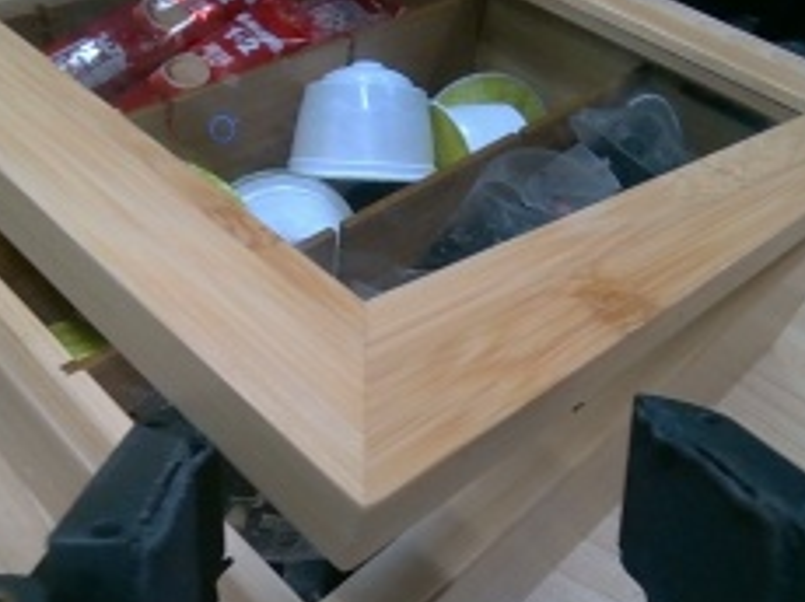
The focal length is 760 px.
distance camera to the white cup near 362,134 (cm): 22.1
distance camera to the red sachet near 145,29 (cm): 24.4
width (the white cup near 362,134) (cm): 3.9
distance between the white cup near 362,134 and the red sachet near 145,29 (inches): 3.3
